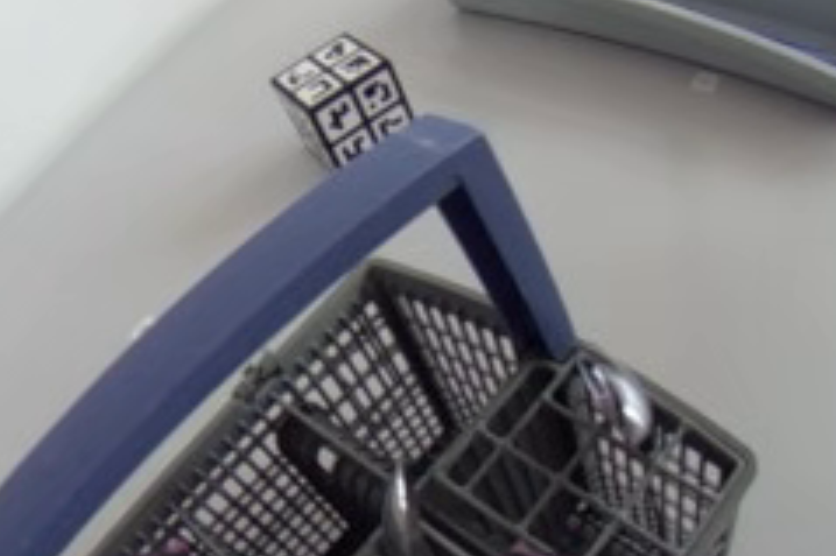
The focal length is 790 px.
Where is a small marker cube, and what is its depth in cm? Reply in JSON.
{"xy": [341, 96], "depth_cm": 45.0}
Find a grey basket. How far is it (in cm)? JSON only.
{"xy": [397, 379], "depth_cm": 30.3}
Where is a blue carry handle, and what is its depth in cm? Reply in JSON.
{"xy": [435, 166], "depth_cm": 15.1}
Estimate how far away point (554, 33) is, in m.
0.507
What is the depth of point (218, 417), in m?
0.255
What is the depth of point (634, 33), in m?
0.451
